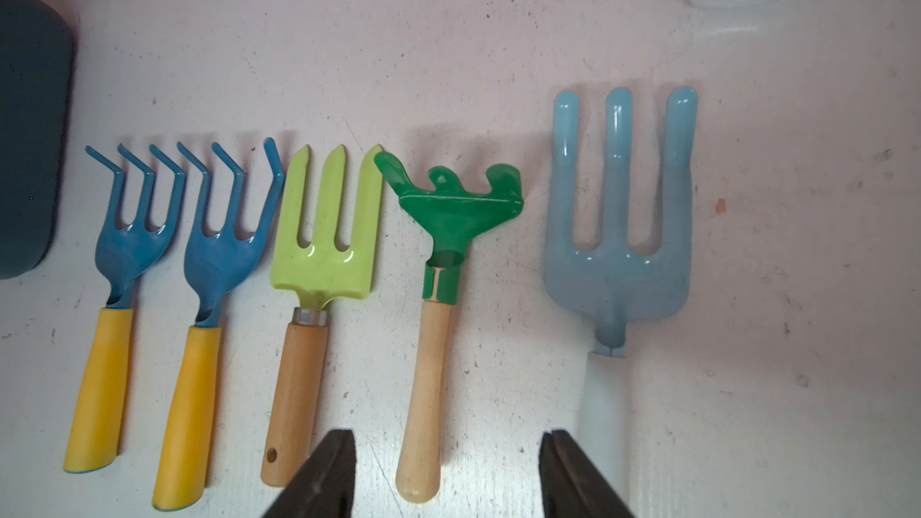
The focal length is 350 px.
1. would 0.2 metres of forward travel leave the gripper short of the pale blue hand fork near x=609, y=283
no
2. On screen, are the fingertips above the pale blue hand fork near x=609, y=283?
No.
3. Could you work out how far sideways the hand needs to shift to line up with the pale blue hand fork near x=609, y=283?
I'd say 0.072 metres to the right.
